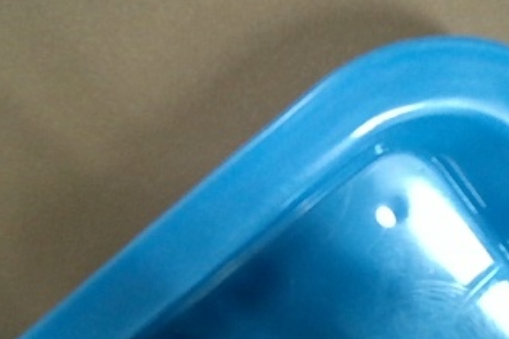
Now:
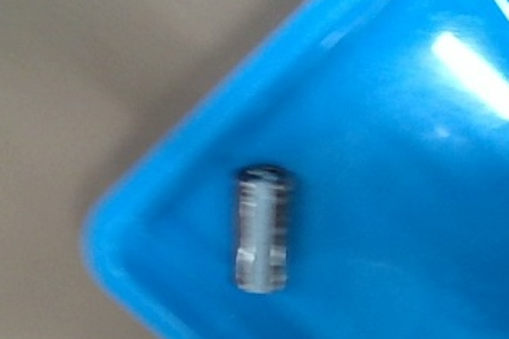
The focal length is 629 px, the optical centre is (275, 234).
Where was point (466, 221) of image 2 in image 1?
out of view
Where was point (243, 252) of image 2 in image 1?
out of view
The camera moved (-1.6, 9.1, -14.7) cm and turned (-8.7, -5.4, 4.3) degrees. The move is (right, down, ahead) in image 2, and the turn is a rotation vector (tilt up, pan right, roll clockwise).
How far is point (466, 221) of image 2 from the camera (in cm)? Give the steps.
In image 1: out of view, so can't triangulate
Estimated depth ~ 33.6 cm
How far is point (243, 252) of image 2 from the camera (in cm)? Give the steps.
In image 1: out of view, so can't triangulate
Estimated depth ~ 31.6 cm
